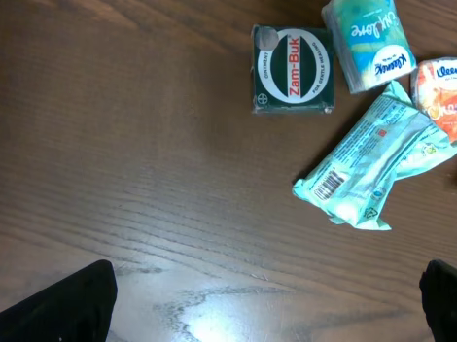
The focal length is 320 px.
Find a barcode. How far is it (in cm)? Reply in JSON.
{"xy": [333, 182], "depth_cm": 24.4}
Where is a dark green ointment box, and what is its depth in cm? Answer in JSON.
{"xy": [294, 50], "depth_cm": 23.6}
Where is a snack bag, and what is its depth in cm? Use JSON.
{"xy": [449, 78], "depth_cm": 25.1}
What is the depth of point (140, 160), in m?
0.250
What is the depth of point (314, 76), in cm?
23.9
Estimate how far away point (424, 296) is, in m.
0.094
